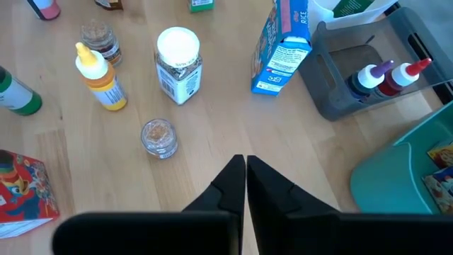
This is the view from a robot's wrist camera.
left/right distance from the fingertips to the white-capped jar near x=179, y=64
[millimetres] Roughly is fine. Answer: 60 mm to the left.
In which direction and by how much should the end effector translate sideways to align with the yellow bottle near x=99, y=80 in millimetres? Roughly is fine. Answer: 147 mm to the left.
In the wrist camera image, does the gripper need to move up or down to point straight at the yellow bottle near x=99, y=80? Answer: Up.
Depth to the yellow bottle near x=99, y=80, please. [millimetres] Roughly is fine. Answer: ~246 mm.
